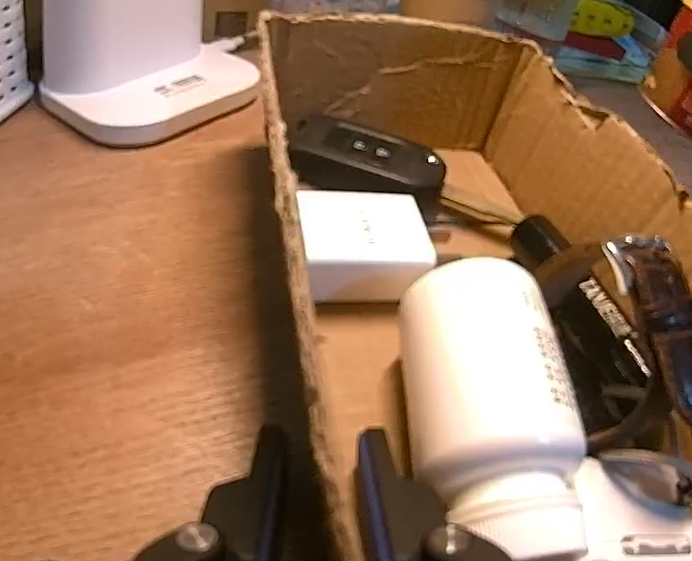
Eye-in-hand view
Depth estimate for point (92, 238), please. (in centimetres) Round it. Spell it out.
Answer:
Sixteen centimetres.
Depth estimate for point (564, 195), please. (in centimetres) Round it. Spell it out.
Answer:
Nineteen centimetres.
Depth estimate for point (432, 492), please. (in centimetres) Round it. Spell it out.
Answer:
Nine centimetres.
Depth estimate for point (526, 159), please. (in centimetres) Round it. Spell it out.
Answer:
Twenty-one centimetres.
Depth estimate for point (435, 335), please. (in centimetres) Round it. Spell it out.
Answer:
Twelve centimetres.
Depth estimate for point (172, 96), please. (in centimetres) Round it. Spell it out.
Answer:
Twenty-two centimetres.
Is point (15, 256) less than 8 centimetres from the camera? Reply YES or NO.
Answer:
NO.
